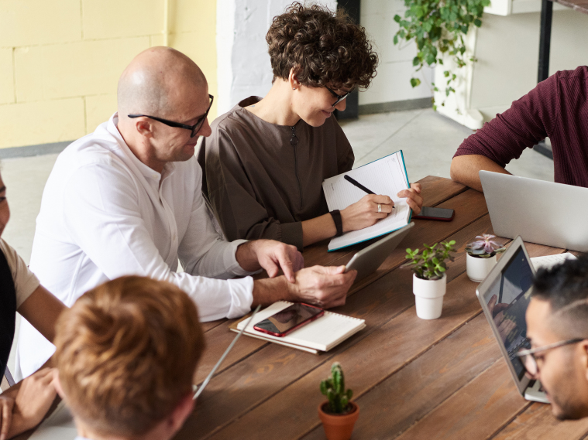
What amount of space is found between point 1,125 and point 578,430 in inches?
167

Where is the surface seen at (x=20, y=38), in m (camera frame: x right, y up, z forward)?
(-1.57, 1.04, 4.73)

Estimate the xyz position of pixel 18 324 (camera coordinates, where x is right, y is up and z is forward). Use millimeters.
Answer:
(-1111, -422, 3330)

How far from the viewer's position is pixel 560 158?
8.84 ft

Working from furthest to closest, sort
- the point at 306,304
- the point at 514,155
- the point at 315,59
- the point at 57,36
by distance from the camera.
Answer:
the point at 57,36 → the point at 514,155 → the point at 315,59 → the point at 306,304

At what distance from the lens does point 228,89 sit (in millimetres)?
4998

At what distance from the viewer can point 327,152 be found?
2.57 m

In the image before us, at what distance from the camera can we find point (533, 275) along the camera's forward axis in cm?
175

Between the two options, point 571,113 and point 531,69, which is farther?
point 531,69

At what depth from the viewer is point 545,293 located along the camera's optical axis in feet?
4.02

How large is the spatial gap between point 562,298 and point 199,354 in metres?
0.54

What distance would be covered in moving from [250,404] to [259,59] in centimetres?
365

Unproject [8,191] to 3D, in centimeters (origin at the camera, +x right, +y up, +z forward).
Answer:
(-159, 16, 460)

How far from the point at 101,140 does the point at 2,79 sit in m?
3.09

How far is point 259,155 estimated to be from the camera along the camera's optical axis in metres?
2.39

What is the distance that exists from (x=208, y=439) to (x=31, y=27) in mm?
3871

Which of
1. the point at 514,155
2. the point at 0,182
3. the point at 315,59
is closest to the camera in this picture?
the point at 0,182

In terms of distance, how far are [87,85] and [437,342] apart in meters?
3.76

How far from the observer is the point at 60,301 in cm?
194

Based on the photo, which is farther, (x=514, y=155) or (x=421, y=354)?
(x=514, y=155)

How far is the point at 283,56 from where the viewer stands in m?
2.31

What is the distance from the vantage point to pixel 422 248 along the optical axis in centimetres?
221

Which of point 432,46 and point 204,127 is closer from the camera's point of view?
point 204,127
